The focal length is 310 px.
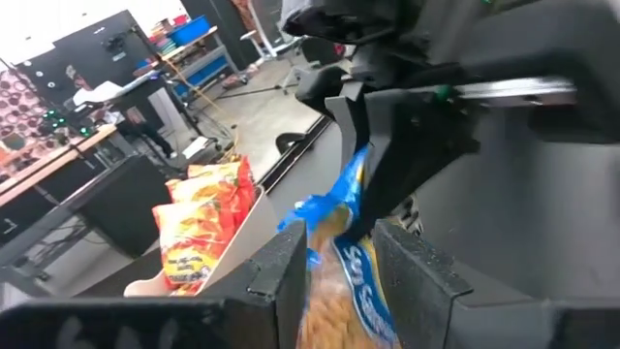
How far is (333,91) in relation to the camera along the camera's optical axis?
0.219 meters

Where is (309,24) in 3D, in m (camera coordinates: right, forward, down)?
(-0.002, 0.161, -0.079)

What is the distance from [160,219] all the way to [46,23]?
442.6 cm

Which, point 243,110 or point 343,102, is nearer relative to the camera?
point 343,102

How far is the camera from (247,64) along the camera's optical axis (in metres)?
5.368

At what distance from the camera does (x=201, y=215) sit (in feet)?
1.251

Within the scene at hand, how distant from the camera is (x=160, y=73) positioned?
3.008 m

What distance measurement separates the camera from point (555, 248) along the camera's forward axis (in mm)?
289

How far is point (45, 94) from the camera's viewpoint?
270.2 centimetres

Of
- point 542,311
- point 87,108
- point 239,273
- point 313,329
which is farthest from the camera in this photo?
point 87,108

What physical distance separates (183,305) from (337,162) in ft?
1.788

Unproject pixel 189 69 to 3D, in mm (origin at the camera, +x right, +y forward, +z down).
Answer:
(-1864, 4713, -1631)

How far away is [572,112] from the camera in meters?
0.126

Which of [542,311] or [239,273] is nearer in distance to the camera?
[542,311]

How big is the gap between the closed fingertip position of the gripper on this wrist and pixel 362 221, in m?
0.051

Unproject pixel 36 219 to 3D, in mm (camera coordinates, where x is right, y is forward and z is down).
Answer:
(-2034, 2281, 310)

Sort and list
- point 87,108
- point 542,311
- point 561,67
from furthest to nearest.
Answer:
1. point 87,108
2. point 561,67
3. point 542,311

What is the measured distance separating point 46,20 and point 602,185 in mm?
4816

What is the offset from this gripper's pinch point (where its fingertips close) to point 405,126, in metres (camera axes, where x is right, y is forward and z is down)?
(0.034, 0.041, -0.044)

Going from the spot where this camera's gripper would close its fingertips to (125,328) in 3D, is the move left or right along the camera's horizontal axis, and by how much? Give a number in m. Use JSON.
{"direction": "left", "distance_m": 0.031}

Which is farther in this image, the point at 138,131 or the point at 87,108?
the point at 138,131

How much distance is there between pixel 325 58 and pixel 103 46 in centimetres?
242.8

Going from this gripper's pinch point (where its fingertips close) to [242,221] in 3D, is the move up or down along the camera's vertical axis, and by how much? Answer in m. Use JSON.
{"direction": "down", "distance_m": 0.037}

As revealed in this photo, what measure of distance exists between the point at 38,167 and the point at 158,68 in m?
1.330

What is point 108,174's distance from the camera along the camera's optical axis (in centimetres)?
235.1

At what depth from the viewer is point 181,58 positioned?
4.695 meters

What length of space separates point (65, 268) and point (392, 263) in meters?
3.618
